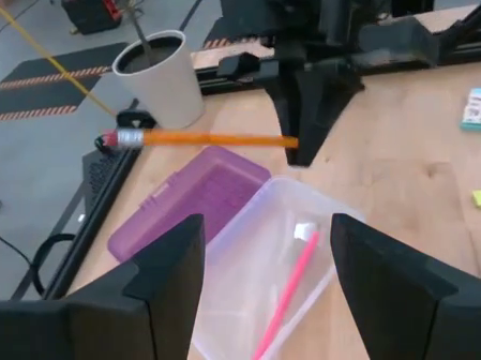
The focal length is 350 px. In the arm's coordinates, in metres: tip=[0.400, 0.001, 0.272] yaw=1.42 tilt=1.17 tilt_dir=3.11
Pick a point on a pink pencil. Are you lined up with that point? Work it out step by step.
Pink pencil: at (294, 281)
Spot straight below the gripper: below the picture
Gap right in the picture ~ -0.023 m
Gap up in the picture ~ 0.126 m
Picture right, in the arm's axes = (cos(yaw), sin(yaw)) = (cos(1.42), sin(1.42)) = (0.150, 0.989)
Picture up, in the arm's axes = (-sin(yaw), cos(yaw)) = (-0.989, 0.150)
Move = gap right * picture right + gap up * picture up = -0.023 * (0.150, 0.989) + 0.126 * (-0.989, 0.150) = (-0.128, -0.004) m
Target = tip + move = (0.400, 0.001) + (-0.128, -0.004) = (0.272, -0.003) m
Distance to move = sqrt((-0.128)**2 + (-0.004)**2) = 0.128 m
Lined up (within 0.02 m)? 0.128 >= 0.02, so no
